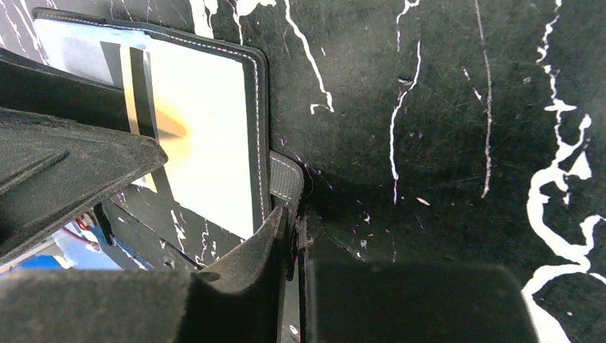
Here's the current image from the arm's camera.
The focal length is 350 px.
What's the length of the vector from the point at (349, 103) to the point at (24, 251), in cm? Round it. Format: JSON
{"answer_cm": 14}
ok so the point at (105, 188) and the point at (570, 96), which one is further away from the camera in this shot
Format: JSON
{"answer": "point at (105, 188)"}
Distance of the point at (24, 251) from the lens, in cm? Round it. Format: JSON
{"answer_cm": 14}
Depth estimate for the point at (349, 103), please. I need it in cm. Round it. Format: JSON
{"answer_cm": 11}
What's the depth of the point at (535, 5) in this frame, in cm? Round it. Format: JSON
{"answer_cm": 7}
